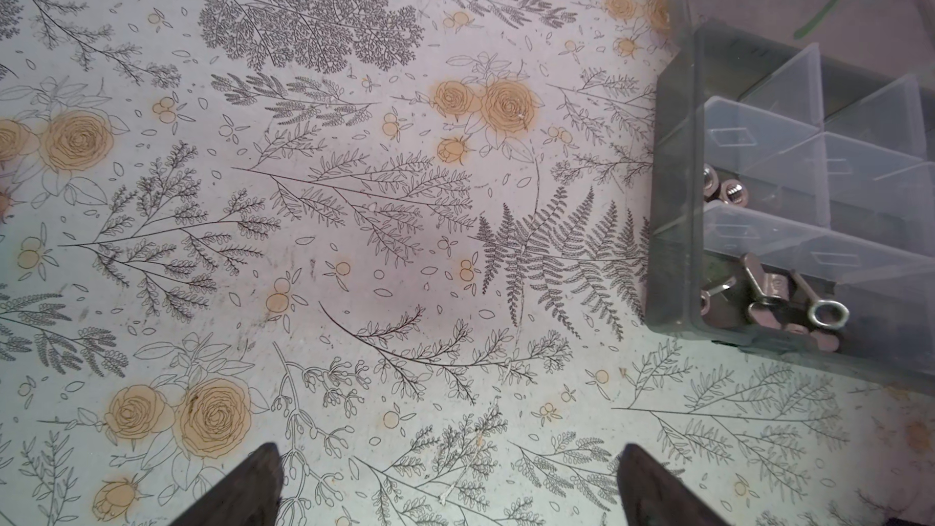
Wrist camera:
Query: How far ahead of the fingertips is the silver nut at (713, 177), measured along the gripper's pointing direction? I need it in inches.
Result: 7.2 inches
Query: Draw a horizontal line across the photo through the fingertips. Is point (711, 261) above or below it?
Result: Above
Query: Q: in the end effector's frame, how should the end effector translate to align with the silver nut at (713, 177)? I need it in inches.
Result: Right by 7.5 inches and up by 1.2 inches
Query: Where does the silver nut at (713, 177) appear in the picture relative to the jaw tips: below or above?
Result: Above
